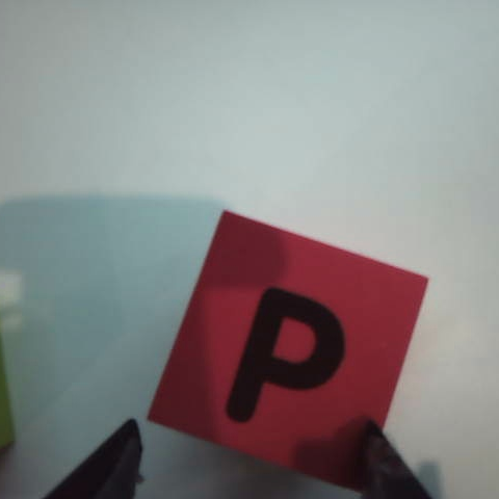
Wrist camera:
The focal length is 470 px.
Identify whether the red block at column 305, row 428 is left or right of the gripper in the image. Right.
